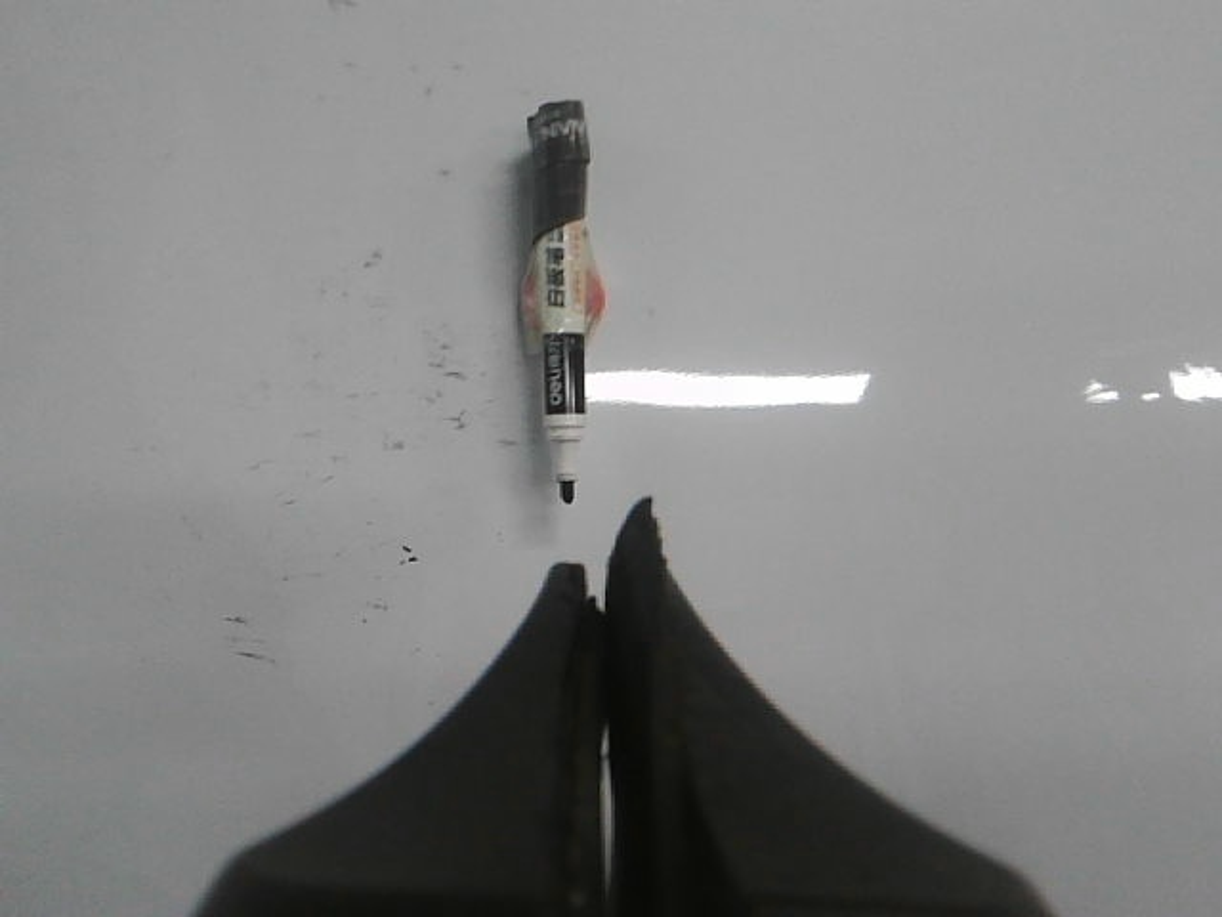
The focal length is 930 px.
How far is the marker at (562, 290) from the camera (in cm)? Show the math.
Real size ≈ 13.4 cm
Endpoints: (562, 102), (562, 501)
Size in the image = 501 − 102 = 399 px
Distance from the camera = focal length × real size ÷ size in the image = 930 × 13.4 ÷ 399 = 31.2 cm
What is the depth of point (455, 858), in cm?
5.7
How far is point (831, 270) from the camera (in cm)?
35.1
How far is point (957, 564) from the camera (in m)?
0.351
